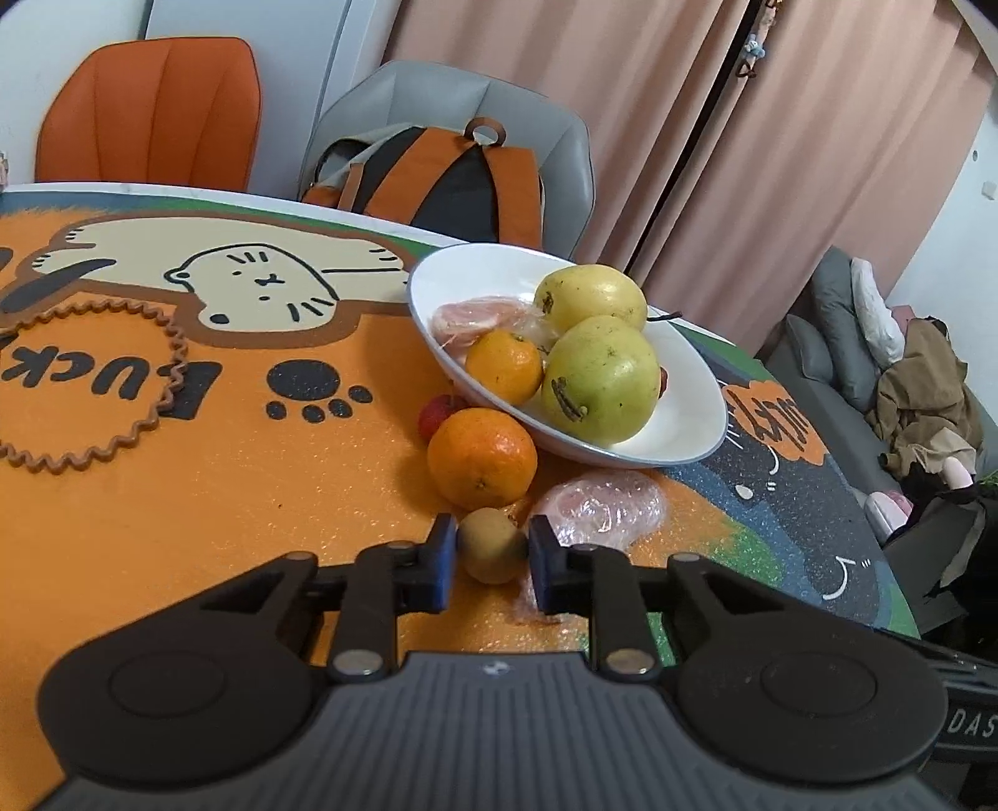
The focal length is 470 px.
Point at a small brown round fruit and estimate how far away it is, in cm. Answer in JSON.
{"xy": [493, 544], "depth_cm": 14.3}
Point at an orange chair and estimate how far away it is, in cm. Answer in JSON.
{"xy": [150, 113], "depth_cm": 56.0}
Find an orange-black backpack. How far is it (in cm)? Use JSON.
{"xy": [437, 181], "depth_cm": 58.6}
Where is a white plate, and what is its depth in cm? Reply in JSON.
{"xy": [680, 431], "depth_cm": 25.7}
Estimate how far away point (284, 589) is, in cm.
7.8
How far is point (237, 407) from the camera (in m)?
0.188
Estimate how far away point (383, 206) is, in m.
0.553
